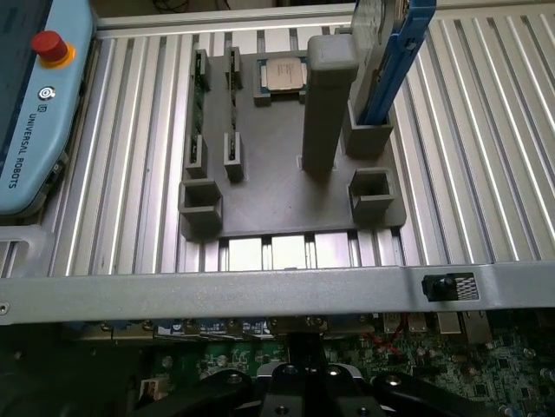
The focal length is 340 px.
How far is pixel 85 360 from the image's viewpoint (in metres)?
0.18

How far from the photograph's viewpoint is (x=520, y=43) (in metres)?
0.41

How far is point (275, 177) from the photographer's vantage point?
0.33 meters

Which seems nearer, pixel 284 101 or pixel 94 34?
pixel 284 101

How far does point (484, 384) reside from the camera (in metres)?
0.24

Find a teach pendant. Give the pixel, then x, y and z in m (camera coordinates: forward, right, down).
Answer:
(35, 113), at (0.331, -0.237, -0.097)

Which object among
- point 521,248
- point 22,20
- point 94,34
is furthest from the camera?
point 94,34

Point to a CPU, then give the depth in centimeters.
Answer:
(284, 73), 36.8 centimeters

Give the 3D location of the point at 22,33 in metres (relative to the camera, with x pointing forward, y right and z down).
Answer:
(0.355, -0.267, -0.188)

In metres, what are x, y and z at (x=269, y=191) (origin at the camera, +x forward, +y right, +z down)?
(0.329, -0.007, -0.020)

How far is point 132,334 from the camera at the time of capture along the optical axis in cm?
16.1

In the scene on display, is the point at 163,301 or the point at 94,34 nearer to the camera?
the point at 163,301

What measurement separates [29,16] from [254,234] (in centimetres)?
34.2

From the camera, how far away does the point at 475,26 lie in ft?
1.38

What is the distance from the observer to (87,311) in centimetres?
12.4

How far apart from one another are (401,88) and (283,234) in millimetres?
221

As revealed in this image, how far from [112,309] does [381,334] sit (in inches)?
7.91

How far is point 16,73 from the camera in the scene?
0.34 metres
